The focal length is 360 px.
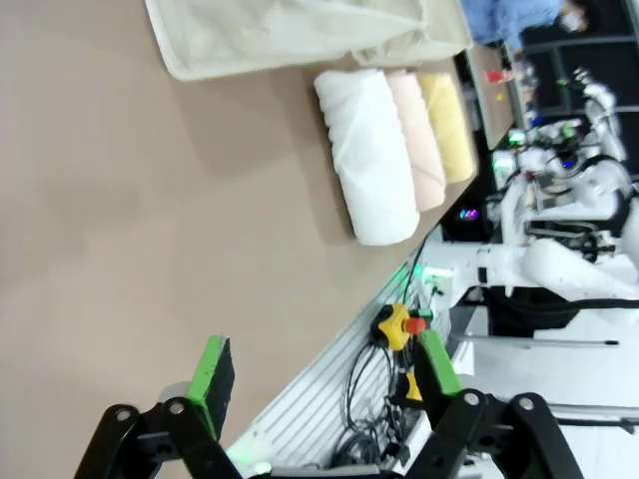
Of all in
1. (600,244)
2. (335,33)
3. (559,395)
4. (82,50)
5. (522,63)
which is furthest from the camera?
(522,63)

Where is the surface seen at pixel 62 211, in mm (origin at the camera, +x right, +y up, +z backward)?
(-172, 23, -199)

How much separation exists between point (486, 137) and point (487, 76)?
1.464 ft

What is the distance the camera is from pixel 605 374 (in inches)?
84.17

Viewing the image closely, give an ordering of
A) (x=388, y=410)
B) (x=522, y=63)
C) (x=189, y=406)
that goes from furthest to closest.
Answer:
(x=522, y=63), (x=388, y=410), (x=189, y=406)

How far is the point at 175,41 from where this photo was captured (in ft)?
0.805

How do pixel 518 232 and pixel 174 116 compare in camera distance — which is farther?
pixel 518 232

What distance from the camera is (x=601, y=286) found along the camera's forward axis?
663 mm

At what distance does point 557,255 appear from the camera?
2.369ft

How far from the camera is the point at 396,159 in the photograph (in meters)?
0.400

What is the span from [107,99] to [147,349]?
0.627ft

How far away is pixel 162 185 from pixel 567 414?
734mm

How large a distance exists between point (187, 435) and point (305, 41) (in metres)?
0.300

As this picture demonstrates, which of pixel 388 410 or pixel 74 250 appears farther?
pixel 388 410

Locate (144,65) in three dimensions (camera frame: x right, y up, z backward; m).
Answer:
(-0.140, 0.144, -0.241)

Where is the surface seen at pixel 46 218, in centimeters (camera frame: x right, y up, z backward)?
(-17.9, 1.8, -19.0)

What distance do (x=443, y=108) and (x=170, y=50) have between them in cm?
50.8

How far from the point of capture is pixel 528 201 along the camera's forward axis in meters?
2.543

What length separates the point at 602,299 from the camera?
25.98 inches

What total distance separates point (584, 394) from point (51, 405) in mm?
3137

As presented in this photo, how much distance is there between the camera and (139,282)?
245 mm

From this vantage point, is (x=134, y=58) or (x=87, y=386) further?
(x=134, y=58)

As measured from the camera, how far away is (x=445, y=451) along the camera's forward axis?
7.7 centimetres
